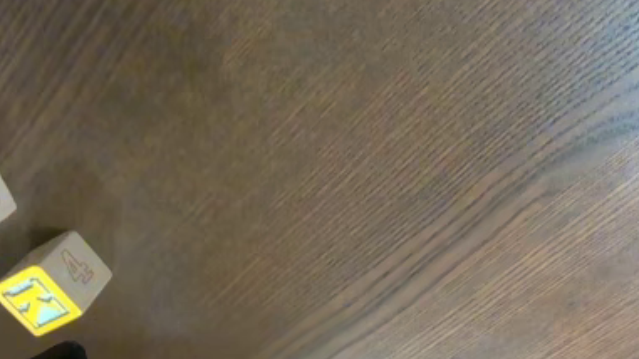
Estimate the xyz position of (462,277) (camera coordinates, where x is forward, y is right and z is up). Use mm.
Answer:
(254, 68, -47)

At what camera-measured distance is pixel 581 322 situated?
0.26 metres

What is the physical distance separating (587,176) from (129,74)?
19.7 centimetres

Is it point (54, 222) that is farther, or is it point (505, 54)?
point (54, 222)

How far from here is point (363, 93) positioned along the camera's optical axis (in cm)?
22.1

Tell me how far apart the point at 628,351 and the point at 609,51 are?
0.15 m

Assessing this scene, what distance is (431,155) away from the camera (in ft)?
0.75

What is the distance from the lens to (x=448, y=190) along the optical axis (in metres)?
0.23

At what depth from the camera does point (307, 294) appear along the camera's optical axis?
26.8 centimetres

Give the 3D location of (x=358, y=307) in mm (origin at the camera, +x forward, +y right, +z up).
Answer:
(268, 20, -63)

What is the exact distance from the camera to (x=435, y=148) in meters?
0.23

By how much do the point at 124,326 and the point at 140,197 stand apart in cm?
7.9

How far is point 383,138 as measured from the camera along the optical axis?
22.8cm

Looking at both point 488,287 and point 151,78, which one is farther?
point 488,287

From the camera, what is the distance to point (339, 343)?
0.28 m

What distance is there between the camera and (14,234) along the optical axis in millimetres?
273

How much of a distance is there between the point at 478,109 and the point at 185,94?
0.398 feet

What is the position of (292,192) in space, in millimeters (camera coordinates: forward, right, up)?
(244, -11, -6)

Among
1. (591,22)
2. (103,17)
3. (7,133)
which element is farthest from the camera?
(7,133)

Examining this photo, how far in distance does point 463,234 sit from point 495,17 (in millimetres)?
96

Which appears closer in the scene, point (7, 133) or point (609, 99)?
point (609, 99)

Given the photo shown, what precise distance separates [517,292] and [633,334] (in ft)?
0.21

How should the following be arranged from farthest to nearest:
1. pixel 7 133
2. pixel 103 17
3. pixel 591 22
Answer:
1. pixel 7 133
2. pixel 103 17
3. pixel 591 22
